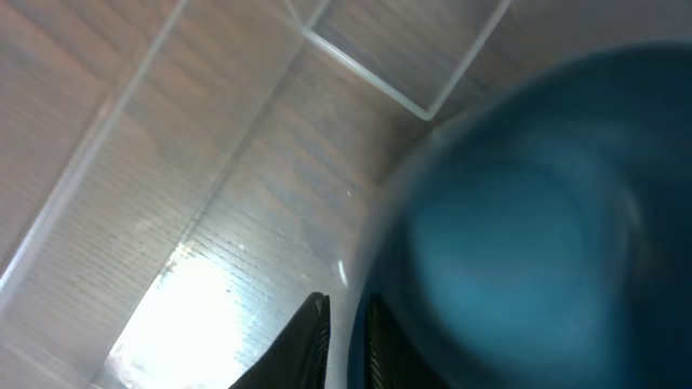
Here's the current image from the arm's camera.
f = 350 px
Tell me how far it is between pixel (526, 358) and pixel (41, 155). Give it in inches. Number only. 9.3
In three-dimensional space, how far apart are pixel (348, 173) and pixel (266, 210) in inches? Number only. 1.7
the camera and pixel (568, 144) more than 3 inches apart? yes
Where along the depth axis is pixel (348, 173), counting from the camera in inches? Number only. 6.6
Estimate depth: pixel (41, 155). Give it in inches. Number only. 6.3
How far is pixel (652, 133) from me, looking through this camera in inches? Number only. 5.5
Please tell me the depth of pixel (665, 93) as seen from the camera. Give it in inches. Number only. 5.4
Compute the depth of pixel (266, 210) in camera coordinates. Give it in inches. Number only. 6.7
